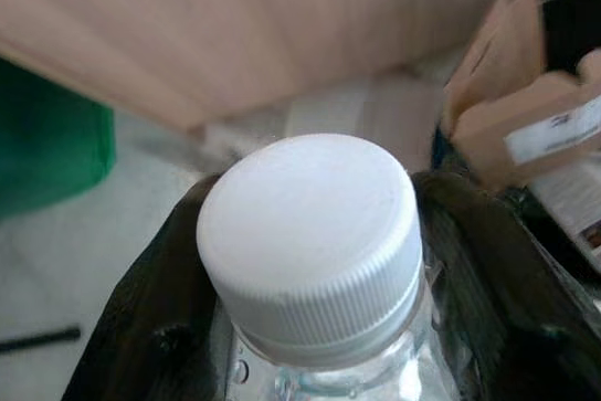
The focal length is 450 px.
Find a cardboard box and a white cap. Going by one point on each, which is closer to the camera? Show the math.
Cardboard box: pixel (519, 120), depth ≈ 38.7 cm
White cap: pixel (308, 231), depth ≈ 6.3 cm
Depths: 6.3 < 38.7
Closer: white cap
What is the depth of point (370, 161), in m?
0.071
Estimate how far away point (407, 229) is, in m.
0.062
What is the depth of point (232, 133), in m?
0.807
